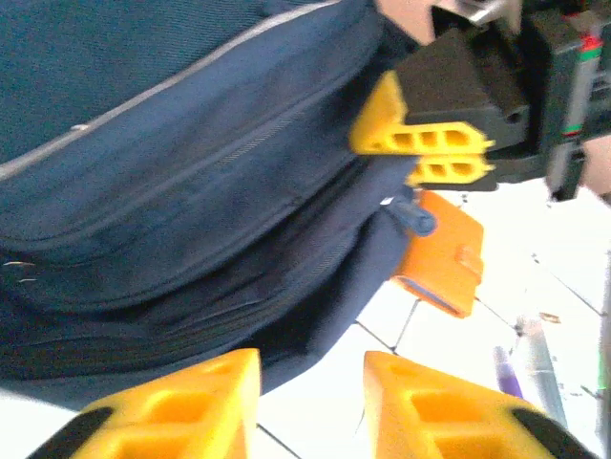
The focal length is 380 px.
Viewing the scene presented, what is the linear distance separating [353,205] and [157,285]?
9.8 cm

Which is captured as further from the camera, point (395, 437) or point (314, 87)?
point (314, 87)

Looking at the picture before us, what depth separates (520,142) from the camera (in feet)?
0.547

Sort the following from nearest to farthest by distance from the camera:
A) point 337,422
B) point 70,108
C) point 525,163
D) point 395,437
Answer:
point 395,437 → point 525,163 → point 70,108 → point 337,422

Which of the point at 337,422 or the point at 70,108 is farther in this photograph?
the point at 337,422

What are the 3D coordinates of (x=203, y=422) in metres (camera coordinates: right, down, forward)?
(-0.016, 0.031, 0.061)

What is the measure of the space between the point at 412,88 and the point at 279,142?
2.73 inches

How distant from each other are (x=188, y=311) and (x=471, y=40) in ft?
0.601

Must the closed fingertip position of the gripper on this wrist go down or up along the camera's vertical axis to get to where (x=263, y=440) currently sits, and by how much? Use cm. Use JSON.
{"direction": "down", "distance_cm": 9.1}

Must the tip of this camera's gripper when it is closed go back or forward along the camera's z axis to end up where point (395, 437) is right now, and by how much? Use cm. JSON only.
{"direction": "back", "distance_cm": 2.4}

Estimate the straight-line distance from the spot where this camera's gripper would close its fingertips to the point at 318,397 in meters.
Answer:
0.174

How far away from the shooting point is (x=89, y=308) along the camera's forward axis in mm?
170

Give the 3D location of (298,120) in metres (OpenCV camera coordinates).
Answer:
(-0.003, -0.058, 0.199)

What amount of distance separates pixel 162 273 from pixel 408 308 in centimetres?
20.9

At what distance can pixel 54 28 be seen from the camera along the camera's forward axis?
0.195m

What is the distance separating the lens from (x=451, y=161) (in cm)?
17.7

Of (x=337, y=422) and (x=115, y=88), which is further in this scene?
(x=337, y=422)

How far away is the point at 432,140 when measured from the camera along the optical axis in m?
0.172

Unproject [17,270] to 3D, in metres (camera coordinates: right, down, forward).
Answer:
(-0.129, 0.017, 0.168)

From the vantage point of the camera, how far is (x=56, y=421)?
192mm

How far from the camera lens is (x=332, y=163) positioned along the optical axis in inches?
7.76

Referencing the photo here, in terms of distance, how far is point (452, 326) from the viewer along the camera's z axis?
12.62 inches

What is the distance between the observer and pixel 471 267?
0.330m

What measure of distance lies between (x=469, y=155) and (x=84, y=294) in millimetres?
187

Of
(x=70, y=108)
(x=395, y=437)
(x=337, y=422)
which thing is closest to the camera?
(x=395, y=437)

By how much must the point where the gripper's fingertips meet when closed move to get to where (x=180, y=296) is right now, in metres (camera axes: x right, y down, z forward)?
(-0.059, -0.003, 0.084)

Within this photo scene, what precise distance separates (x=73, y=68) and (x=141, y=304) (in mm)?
130
